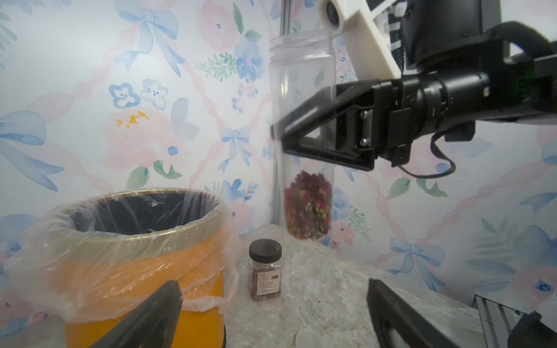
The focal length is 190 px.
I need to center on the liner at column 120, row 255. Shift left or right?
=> Should be left.
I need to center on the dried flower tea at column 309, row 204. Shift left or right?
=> Should be right.
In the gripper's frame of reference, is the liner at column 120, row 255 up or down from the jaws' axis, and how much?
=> In the gripper's own frame, the vertical correction needed to align with the liner at column 120, row 255 is 0.076 m down.
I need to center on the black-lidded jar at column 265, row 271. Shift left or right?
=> Should be left.
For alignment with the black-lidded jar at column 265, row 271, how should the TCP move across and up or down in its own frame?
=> The gripper should go 0.023 m left and 0.316 m down.
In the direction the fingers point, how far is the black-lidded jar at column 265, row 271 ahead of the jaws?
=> That'd be 0.263 m.
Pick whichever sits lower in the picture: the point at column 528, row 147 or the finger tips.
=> The finger tips are lower in the picture.
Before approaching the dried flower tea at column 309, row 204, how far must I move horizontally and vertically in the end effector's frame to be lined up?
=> It's 0.035 m right and 0.024 m down.
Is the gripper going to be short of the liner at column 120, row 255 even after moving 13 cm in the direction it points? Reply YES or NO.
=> NO
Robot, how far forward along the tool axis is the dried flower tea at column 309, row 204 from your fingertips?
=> 0.101 m.
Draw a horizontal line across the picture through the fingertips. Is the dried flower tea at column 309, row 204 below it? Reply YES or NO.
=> NO.
